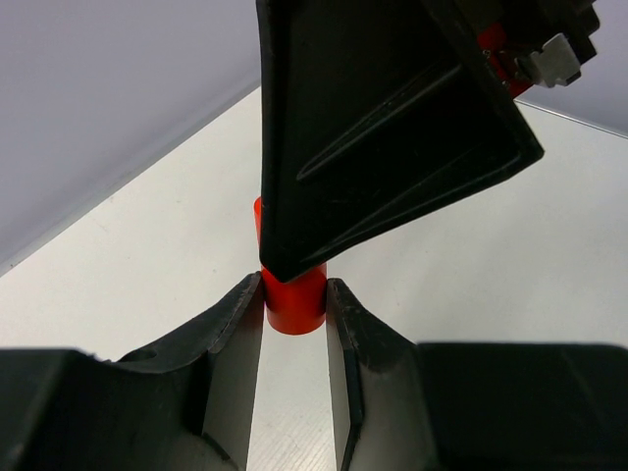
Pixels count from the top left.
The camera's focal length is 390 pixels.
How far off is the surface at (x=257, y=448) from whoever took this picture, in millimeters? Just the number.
340

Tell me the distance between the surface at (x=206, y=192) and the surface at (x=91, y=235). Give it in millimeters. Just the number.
159

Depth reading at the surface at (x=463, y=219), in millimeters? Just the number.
460

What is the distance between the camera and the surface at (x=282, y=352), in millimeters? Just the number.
388

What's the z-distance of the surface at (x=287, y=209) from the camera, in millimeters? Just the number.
108

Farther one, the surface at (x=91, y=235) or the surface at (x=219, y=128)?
surface at (x=219, y=128)

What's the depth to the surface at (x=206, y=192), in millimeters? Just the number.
526

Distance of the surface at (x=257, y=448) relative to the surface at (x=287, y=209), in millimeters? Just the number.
305

